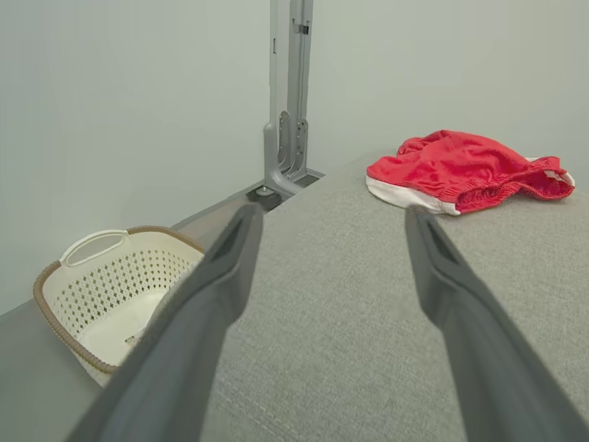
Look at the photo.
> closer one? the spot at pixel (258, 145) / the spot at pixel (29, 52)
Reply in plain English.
Of the spot at pixel (258, 145) and the spot at pixel (29, 52), nearest the camera position is the spot at pixel (29, 52).
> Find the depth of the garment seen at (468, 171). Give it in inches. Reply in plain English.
By my estimate, the garment seen at (468, 171) is 16.3 inches from the camera.
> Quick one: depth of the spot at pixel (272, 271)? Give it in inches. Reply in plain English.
The spot at pixel (272, 271) sits 11.6 inches from the camera.
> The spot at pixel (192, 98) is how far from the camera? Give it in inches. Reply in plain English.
The spot at pixel (192, 98) lies at roughly 25.9 inches from the camera.
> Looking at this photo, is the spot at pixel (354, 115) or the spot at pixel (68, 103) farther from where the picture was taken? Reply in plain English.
Of the spot at pixel (354, 115) and the spot at pixel (68, 103), the one sitting further away is the spot at pixel (354, 115).
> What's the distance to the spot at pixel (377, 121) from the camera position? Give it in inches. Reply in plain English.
Seen from the camera, the spot at pixel (377, 121) lies at a depth of 33.0 inches.
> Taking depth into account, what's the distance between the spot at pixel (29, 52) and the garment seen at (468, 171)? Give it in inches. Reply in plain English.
The spot at pixel (29, 52) and the garment seen at (468, 171) are 21.7 inches apart.
